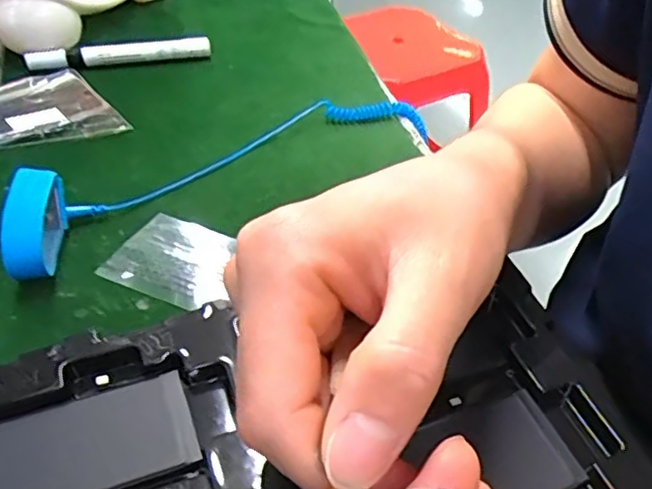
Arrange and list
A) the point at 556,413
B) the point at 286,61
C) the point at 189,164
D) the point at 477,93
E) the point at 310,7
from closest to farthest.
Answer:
the point at 556,413 → the point at 189,164 → the point at 286,61 → the point at 310,7 → the point at 477,93

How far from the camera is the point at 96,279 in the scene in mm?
354

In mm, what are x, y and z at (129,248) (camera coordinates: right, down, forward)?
(-114, 3, 374)

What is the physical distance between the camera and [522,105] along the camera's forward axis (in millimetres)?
372

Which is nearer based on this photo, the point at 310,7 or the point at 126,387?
the point at 126,387

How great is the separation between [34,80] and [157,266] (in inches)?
9.03

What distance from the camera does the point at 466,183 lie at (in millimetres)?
182

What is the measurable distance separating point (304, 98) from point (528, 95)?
7.63 inches

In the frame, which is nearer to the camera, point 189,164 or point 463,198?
point 463,198

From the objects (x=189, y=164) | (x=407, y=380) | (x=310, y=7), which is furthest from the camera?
(x=310, y=7)

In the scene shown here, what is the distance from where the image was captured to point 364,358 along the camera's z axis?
0.453ft

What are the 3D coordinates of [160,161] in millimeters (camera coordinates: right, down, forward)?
(-112, -56, 439)

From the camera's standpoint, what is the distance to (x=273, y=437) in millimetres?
139

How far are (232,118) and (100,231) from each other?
0.481 ft

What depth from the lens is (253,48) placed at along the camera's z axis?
0.571m

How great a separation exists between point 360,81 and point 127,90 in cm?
18.5

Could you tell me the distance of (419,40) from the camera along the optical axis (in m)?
1.258

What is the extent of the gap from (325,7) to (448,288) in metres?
0.550

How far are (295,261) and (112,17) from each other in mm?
516

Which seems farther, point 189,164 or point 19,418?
point 189,164

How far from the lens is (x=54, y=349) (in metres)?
0.258

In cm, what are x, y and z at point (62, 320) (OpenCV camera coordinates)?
(-13.6, 4.0, 33.1)

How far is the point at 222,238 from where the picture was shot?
0.380 meters
